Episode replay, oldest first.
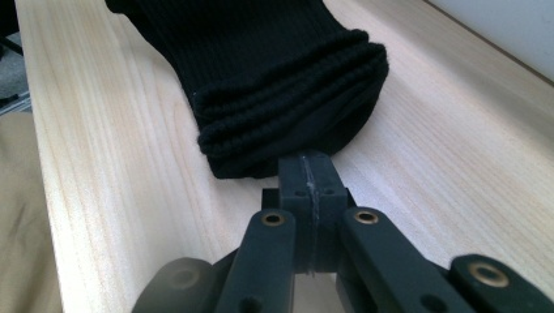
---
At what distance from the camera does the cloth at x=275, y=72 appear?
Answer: Around 103 millimetres
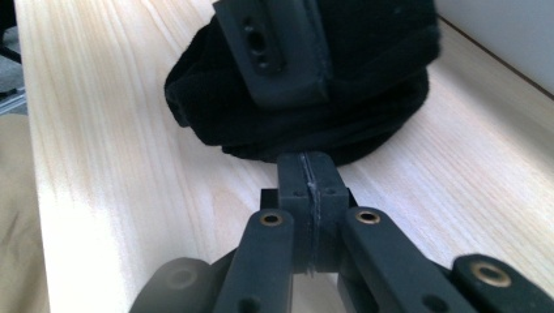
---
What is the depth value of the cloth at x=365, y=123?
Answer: Around 95 millimetres
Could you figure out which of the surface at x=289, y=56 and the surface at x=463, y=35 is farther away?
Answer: The surface at x=463, y=35
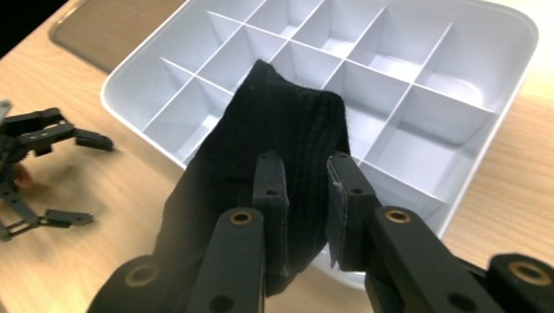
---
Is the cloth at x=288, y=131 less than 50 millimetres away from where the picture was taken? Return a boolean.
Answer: False
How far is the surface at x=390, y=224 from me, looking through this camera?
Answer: Around 65 millimetres
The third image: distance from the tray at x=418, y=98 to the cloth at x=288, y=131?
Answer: Around 171 millimetres
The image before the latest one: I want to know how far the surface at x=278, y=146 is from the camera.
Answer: Around 95 millimetres
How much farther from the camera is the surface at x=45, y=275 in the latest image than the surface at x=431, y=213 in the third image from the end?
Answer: 182 millimetres
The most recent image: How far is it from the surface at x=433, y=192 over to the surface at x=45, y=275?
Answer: Around 380 millimetres
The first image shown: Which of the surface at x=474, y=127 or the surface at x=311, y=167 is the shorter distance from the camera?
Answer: The surface at x=311, y=167
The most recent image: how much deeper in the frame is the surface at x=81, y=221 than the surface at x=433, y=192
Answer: Around 42 millimetres
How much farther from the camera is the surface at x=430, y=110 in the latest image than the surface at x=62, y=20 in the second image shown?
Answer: 42 millimetres
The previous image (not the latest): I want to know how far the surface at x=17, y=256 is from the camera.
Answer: Around 192 millimetres
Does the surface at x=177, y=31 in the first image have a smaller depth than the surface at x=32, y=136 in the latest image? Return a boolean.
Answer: True
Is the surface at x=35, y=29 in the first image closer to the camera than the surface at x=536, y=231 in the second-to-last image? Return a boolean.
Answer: False
